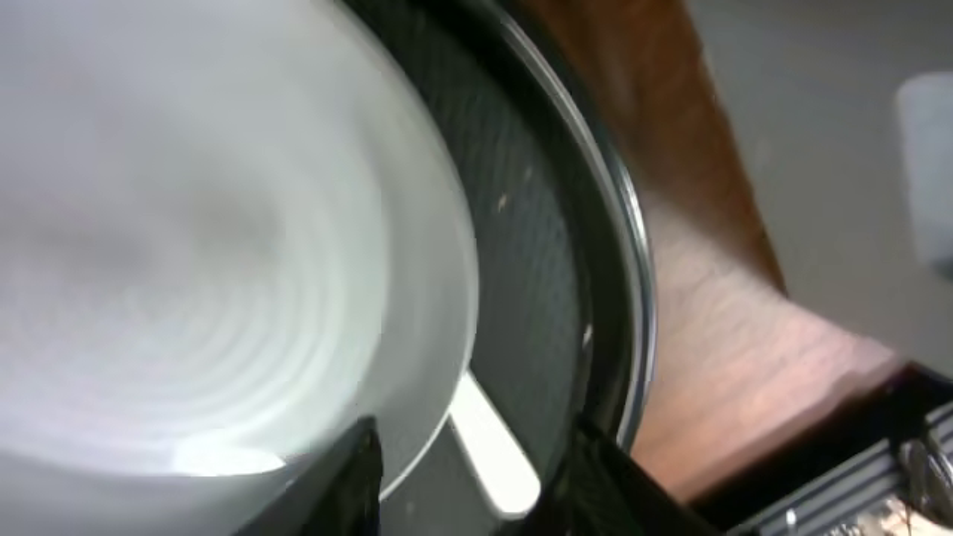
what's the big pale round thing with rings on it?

a plate or shallow dish

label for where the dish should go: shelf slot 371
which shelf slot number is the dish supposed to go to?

it should go to shelf slot 371.

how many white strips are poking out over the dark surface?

there's just one.

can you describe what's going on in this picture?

it's a blurry close-up of a pale round dish sitting in a dark round pan or tray with a shiny rim, with a white strip poking out from under the dish. there's a brown wood-like surface and a grey area beside it. dark gripper fingers show at the bottom edge.

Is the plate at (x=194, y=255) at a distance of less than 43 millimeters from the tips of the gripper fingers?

no

